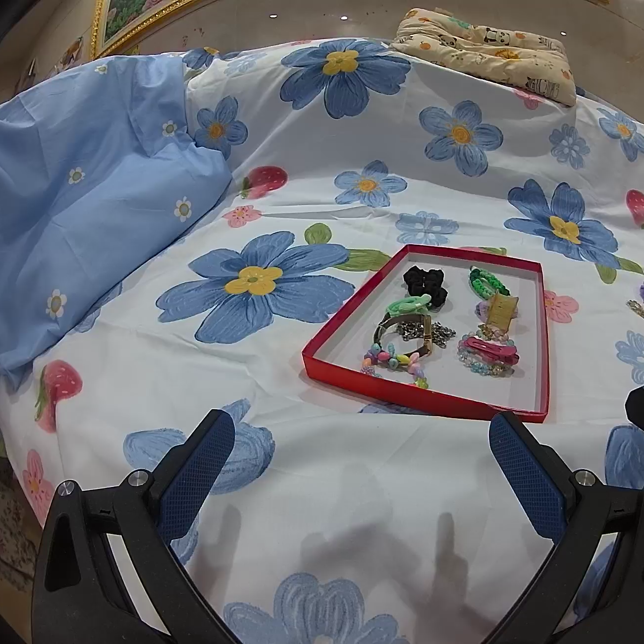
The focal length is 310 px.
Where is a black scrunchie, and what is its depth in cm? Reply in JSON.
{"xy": [421, 283], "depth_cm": 37.4}
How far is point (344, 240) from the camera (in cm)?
50.0
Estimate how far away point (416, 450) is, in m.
0.17
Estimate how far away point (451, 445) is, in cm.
17.1
